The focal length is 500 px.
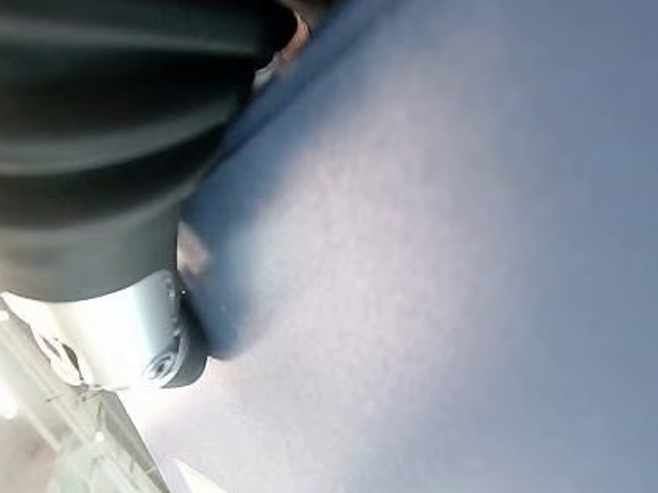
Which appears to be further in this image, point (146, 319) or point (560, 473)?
point (146, 319)

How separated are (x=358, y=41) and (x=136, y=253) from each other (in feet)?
0.142

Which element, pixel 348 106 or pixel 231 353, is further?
pixel 231 353

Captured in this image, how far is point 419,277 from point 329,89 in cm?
3.0

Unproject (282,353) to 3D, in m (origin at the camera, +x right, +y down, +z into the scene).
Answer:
(-0.008, 0.019, 0.088)

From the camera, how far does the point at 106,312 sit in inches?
3.10

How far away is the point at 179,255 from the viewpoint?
3.62 inches

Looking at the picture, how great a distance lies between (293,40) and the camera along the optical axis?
71 millimetres

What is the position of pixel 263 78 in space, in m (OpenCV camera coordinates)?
(-0.009, -0.023, 0.071)

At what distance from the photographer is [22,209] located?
63 millimetres

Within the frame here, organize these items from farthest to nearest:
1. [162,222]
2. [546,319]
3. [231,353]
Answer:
[231,353] → [162,222] → [546,319]

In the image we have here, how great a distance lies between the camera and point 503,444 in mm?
61

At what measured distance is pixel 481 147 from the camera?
2.50 inches

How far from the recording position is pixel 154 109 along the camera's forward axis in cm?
6.2

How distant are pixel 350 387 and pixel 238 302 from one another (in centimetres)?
2.7

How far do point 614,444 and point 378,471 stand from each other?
0.038 m

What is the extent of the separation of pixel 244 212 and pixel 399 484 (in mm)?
51

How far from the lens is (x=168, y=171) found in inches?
2.78

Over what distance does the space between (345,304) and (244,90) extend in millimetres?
34

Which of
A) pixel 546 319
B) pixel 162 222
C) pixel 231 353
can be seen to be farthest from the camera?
pixel 231 353

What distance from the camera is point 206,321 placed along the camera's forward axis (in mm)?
99

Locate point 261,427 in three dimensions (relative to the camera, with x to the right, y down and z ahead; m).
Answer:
(-0.014, 0.037, 0.100)
